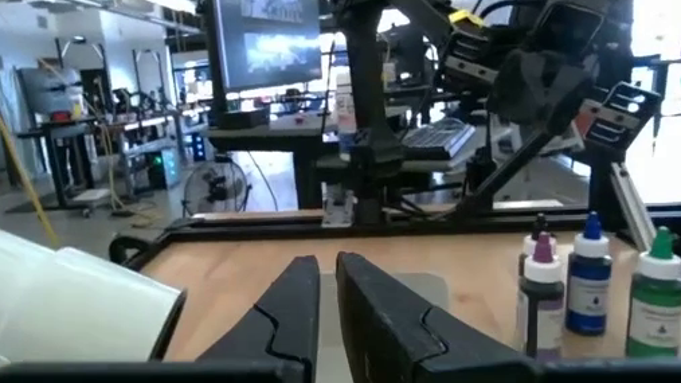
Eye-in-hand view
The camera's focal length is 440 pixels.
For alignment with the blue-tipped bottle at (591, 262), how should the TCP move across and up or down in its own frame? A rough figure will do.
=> right by 28 centimeters / down by 15 centimeters
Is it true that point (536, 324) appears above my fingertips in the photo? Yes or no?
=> no
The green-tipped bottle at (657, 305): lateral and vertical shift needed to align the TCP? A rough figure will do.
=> right by 30 centimeters / down by 16 centimeters
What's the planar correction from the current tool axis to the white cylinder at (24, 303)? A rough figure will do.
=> left by 17 centimeters / down by 11 centimeters
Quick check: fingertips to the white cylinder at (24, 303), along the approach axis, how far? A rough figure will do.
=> approximately 14 centimeters
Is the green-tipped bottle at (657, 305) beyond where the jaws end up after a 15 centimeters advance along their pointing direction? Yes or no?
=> yes
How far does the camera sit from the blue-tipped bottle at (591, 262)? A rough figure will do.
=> approximately 40 centimeters
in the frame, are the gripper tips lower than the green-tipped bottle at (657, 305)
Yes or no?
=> no
